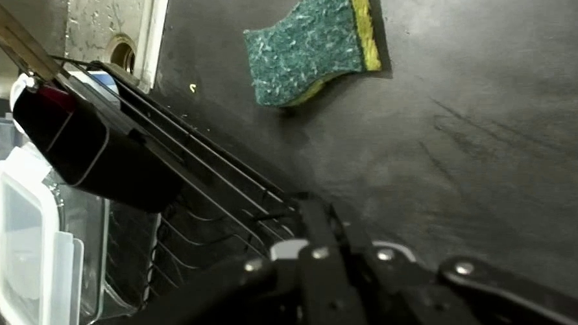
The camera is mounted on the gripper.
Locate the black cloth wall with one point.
black cloth wall not visible
Compute the depth of the black utensil holder in camera coordinates. [inches]
14.5
Find the distance between the point at (453, 204) and the camera. [inches]
13.8
How far from the point at (185, 52) is the point at (352, 122), in inches?
8.8
